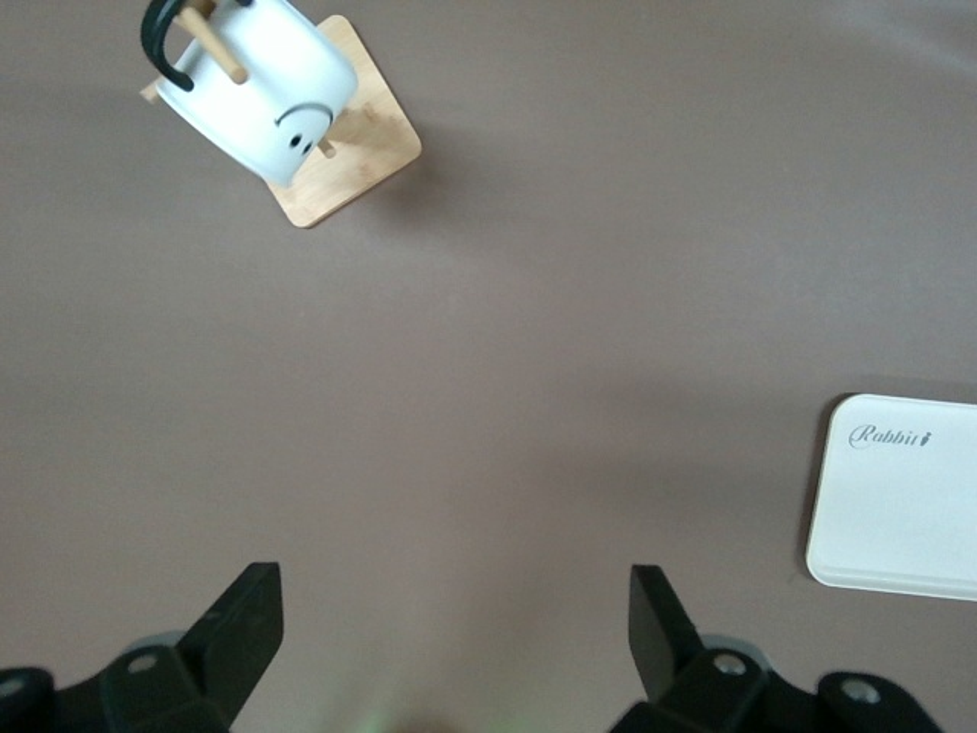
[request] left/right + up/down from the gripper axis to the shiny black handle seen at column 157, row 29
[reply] In the tool frame, pointing the fingers straight at the shiny black handle seen at column 157, row 29 calls for a shift of 165 mm left and 228 mm up.
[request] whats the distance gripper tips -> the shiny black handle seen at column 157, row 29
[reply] From the fingertips, the distance to the shiny black handle seen at column 157, row 29 comes to 324 mm.
